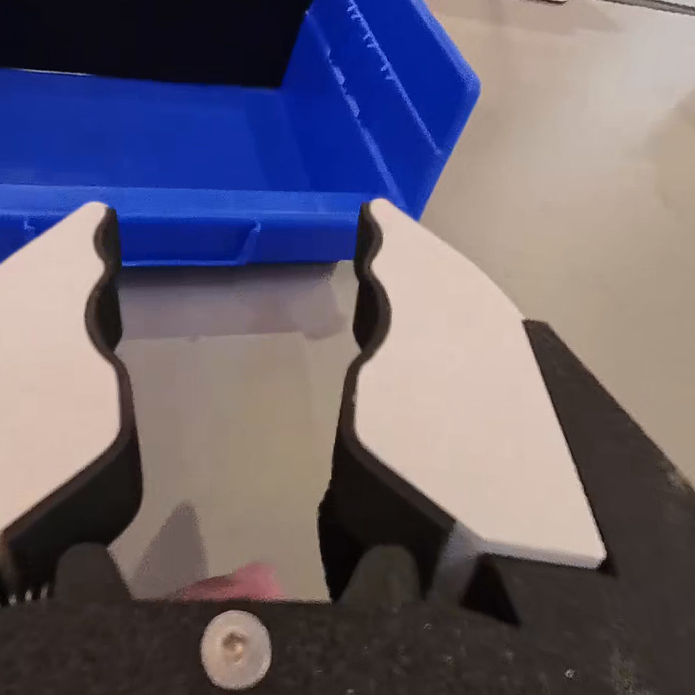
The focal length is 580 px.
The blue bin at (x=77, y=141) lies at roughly 24.5 cm from the camera.
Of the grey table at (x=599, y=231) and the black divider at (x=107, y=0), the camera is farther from the grey table.
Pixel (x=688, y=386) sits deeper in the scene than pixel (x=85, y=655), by 25.3 cm.
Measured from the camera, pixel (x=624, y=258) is 34.4 cm away.
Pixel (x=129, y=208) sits 17.6 cm from the camera.
